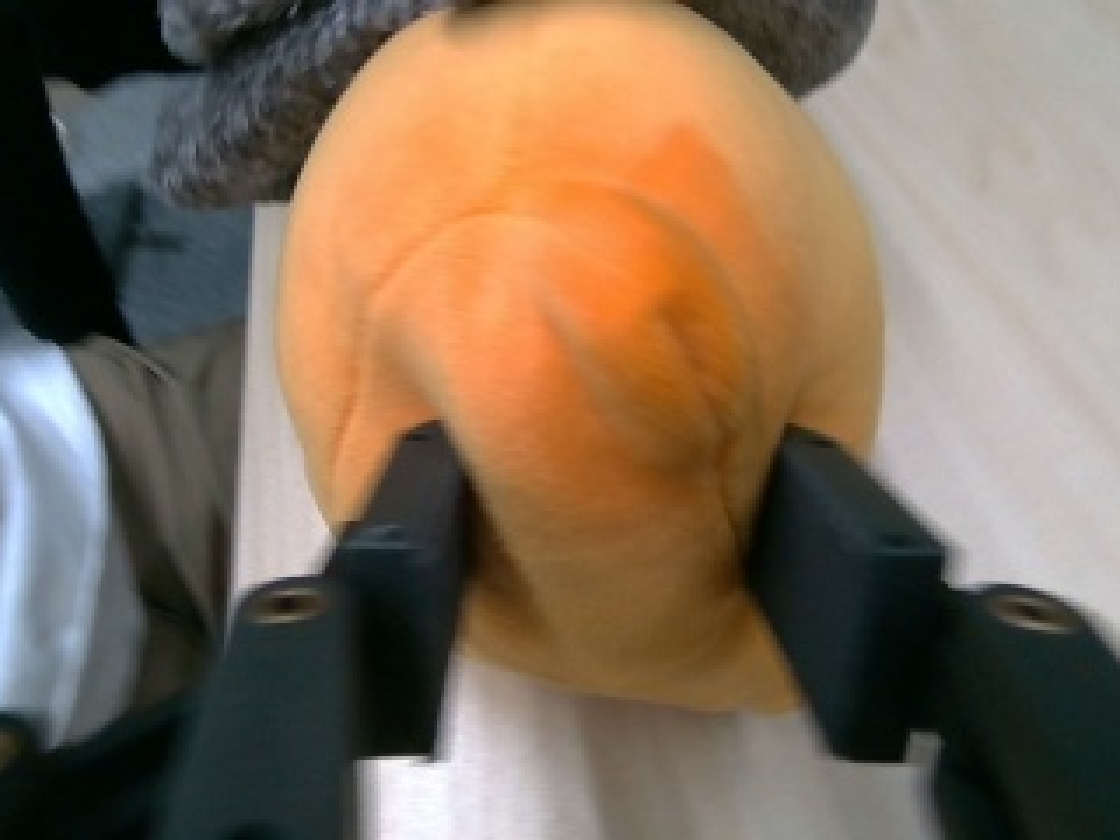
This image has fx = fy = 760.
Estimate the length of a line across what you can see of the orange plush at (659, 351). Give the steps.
True span: about 9.6 cm
Edge pixels: (281, 293), (876, 385)
Span in the image = sqrt((876 - 281)^2 + (385 - 293)^2) = 602 px
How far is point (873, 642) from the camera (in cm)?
7.2
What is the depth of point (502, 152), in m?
0.089
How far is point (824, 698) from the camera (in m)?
0.079
